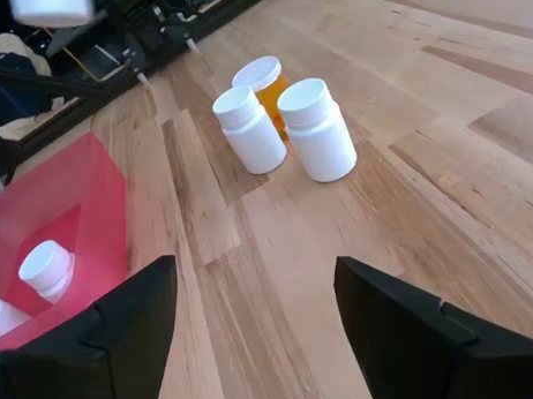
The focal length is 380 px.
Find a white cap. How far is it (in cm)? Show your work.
Position in the image: (259, 74)
Edge pixels: (235, 86), (281, 63)
Apparent span = √((281 − 235)² + (86 − 63)²) = 51 px
Real span ≈ 4.2 cm
Distance = focal length × real span ÷ apparent span = 380 × 4.2 ÷ 51 = 31.3 cm
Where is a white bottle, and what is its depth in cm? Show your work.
Position in the image: (317, 132)
Edge pixels: (298, 82), (335, 179)
Apparent span = √((335 − 298)² + (179 − 82)²) = 104 px
Real span ≈ 7.6 cm
Distance = focal length × real span ÷ apparent span = 380 × 7.6 ÷ 104 = 27.8 cm
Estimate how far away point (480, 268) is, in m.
0.195
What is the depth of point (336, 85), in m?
0.369
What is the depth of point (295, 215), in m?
0.284
